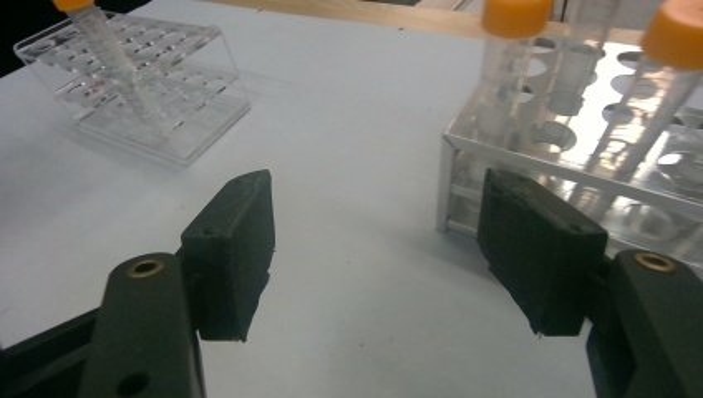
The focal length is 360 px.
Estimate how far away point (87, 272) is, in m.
0.22
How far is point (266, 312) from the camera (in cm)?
19.1
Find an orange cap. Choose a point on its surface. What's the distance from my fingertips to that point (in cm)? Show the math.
Where the fingertips would meet: at (379, 226), depth ~ 11.2 cm
Orange cap: at (513, 20), depth ~ 11.4 cm
Ahead = object depth - fingertip depth = 11.4 - 11.2 = 0.2 cm
Right of the fingertips ~ 4.3 cm
Down from the fingertips ~ -6.5 cm
Straight-line distance = sqrt(ahead**2 + right**2 + down**2) = sqrt(0.2**2 + 4.3**2 + (-6.5)**2) = 7.8 cm
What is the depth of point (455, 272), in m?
0.19
